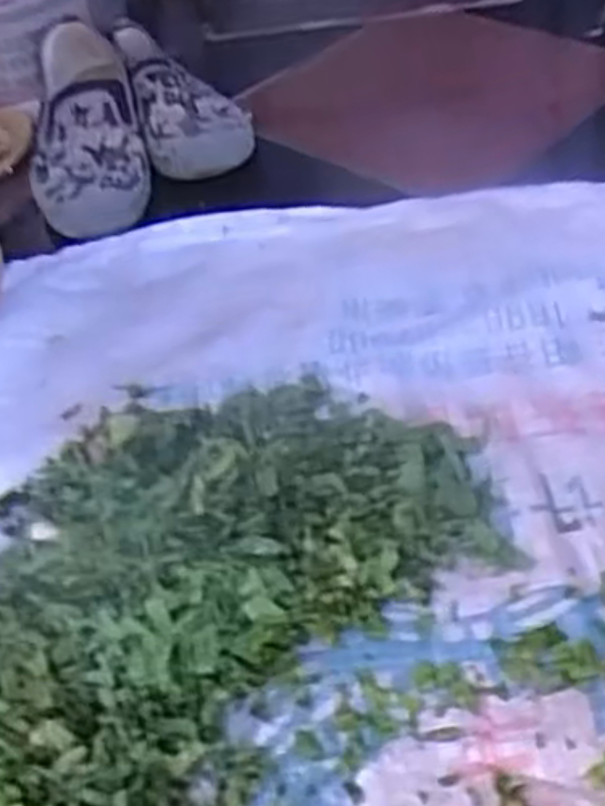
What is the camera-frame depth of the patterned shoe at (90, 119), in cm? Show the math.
Edges: (81, 21), (81, 242)
Real size across the line of sight ≈ 19.5 cm
Apparent size = 242 - 21 = 221 px
Focal length ≈ 1060 px
Depth = focal length × real size / apparent size = 1060 × 19.5 / 221 = 93.5 cm
